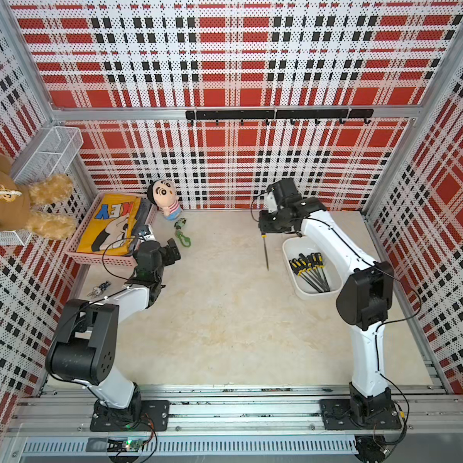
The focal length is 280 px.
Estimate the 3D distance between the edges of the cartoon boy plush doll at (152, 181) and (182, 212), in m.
0.174
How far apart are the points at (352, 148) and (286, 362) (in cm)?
79.3
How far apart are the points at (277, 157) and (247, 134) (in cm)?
16.3
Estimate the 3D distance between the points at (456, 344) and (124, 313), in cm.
91.9
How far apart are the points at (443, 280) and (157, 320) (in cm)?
89.7
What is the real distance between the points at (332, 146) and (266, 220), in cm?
44.8
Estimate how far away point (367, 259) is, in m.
0.570
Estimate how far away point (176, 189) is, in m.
1.213
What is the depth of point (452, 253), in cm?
82.6
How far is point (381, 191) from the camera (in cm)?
114.8
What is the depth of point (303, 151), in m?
1.068
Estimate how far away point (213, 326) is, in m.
0.915
